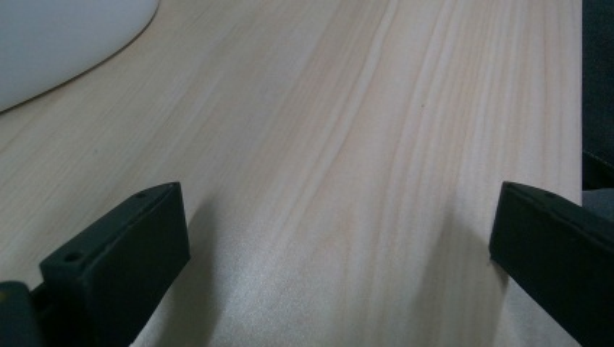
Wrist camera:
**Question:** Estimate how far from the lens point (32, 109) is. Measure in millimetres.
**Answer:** 121

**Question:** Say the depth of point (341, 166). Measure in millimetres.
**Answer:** 111

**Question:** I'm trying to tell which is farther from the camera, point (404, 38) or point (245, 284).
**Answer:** point (404, 38)

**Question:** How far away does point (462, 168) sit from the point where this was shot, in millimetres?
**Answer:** 111

